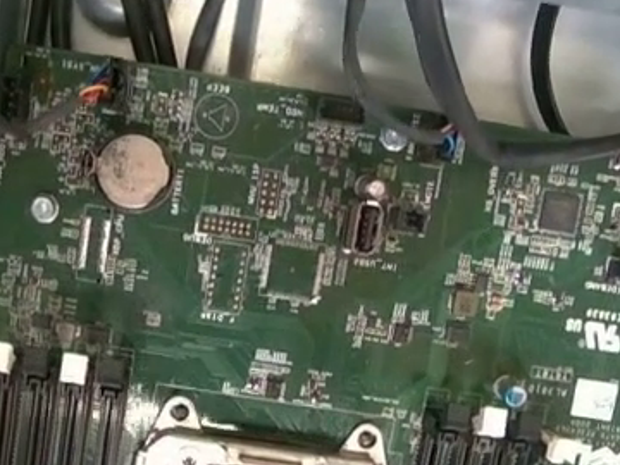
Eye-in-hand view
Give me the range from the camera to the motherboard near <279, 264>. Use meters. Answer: About 0.198 m.
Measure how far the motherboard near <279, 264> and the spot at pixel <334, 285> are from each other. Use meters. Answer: About 0.017 m.
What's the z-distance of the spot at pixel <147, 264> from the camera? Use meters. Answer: About 0.193 m.
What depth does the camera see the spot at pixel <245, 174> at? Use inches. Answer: About 7.7 in.
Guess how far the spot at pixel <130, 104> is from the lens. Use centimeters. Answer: About 19.2 cm.
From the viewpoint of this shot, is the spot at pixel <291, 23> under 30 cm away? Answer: Yes.
